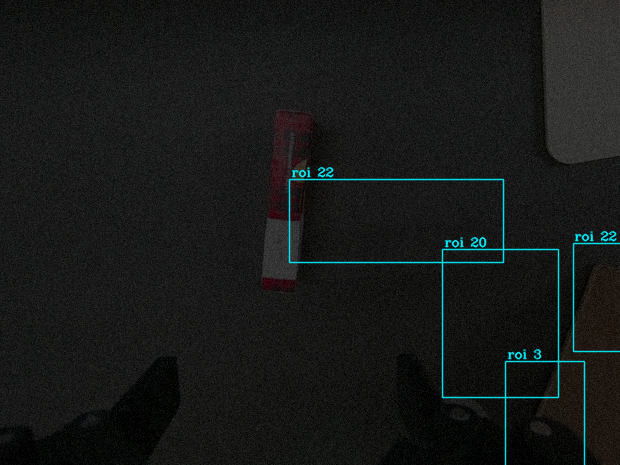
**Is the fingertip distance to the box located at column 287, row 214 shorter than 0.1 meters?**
nope

